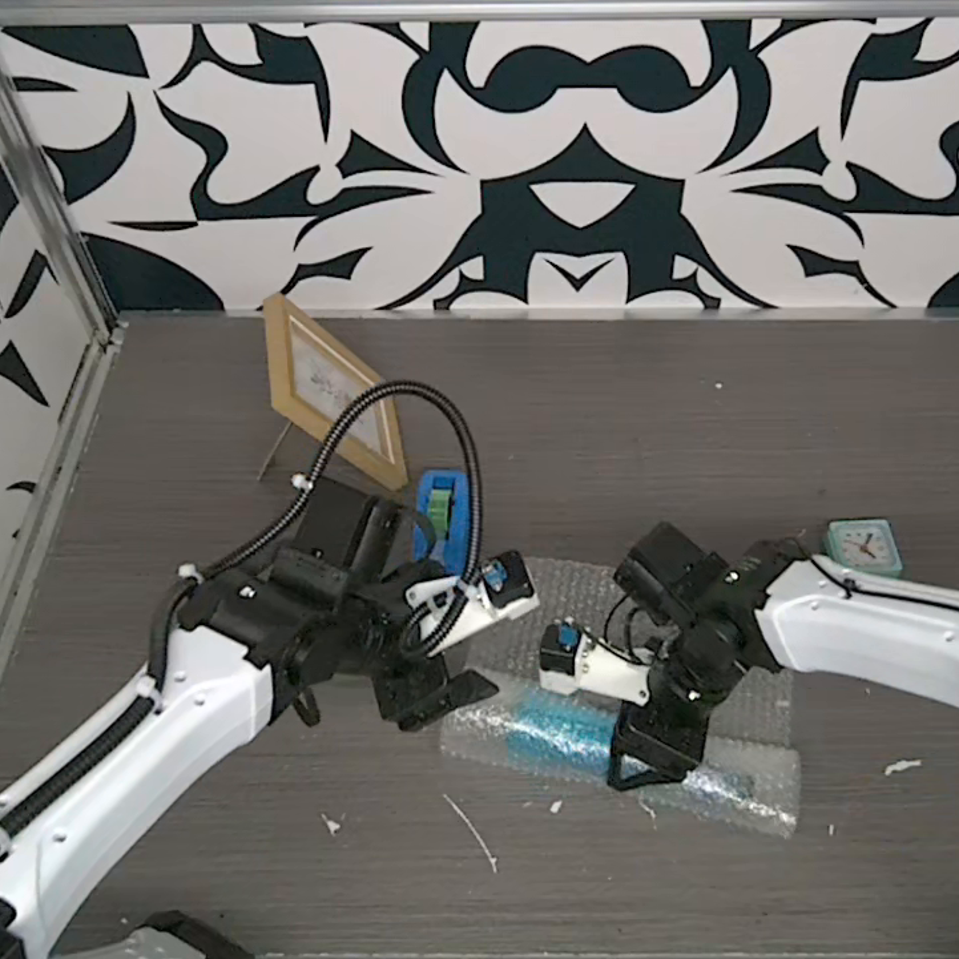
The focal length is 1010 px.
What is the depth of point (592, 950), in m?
0.80
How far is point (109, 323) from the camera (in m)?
1.25
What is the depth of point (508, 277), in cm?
122.6
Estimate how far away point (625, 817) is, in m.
0.86
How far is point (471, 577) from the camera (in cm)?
68.3
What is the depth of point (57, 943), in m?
0.46
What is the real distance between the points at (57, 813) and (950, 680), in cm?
44.4
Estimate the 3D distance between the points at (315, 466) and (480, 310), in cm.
64.0
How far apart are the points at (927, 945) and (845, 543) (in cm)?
35.9
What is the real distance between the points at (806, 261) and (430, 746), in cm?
72.3
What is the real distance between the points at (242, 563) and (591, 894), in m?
0.42
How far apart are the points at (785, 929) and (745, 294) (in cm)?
73.1
